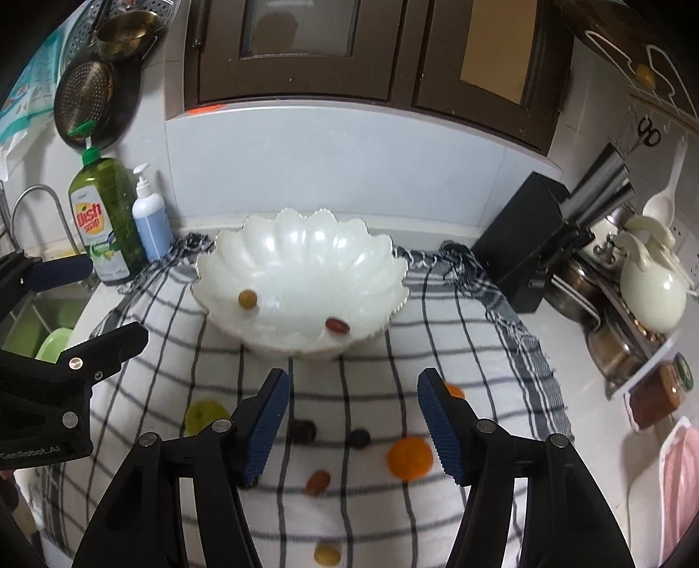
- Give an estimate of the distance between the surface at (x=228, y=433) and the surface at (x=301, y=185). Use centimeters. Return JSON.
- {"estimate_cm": 41.4}
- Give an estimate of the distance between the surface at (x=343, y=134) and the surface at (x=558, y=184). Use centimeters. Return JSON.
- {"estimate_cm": 35.9}
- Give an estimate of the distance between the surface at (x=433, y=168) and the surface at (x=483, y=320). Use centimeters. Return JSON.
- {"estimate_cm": 27.0}
